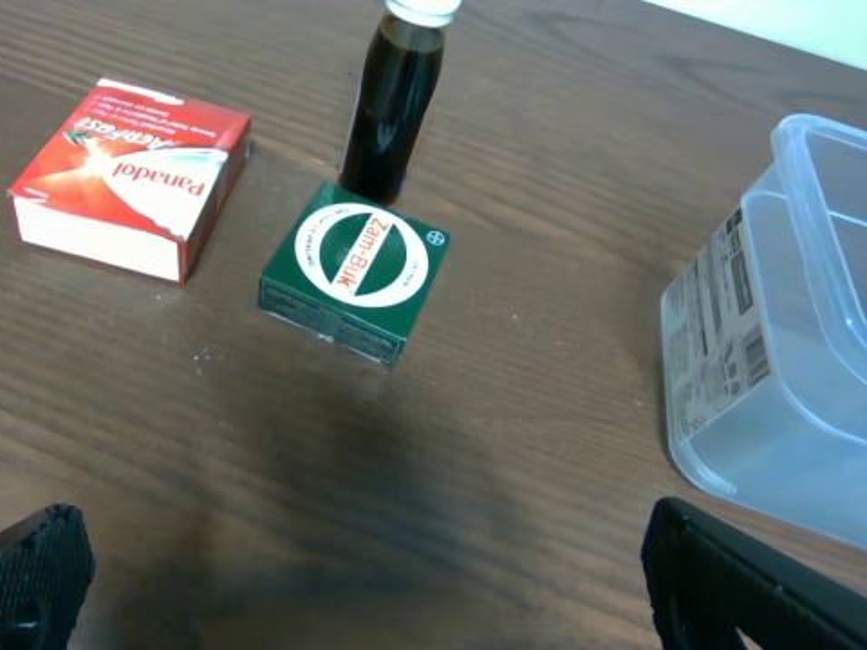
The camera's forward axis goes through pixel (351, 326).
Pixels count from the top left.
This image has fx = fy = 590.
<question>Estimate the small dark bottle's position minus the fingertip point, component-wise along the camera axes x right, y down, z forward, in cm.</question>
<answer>(2.1, -14.0, 14.1)</answer>
